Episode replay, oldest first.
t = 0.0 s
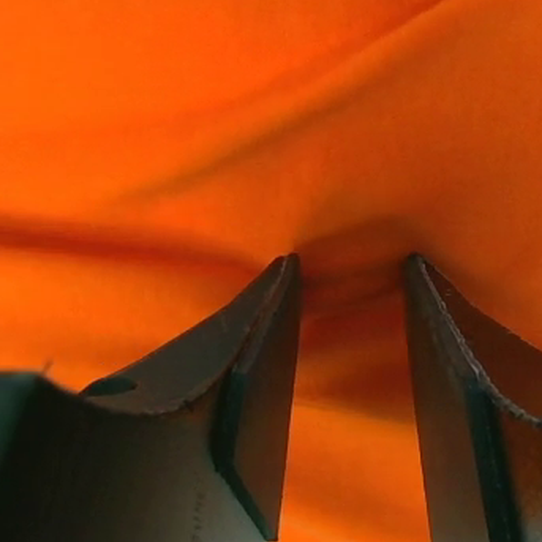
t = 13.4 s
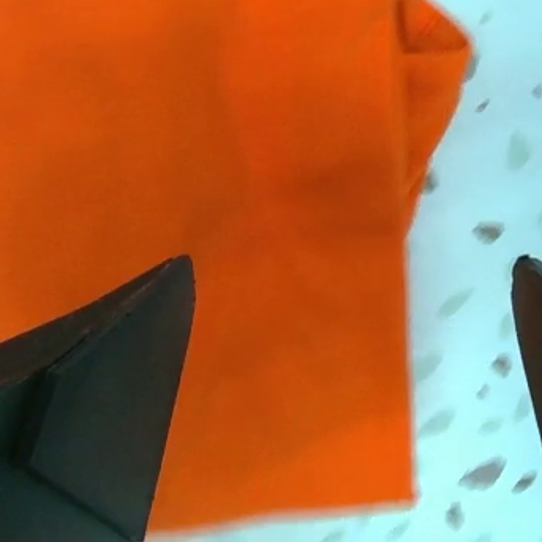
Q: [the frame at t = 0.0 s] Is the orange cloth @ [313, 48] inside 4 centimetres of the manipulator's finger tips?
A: No.
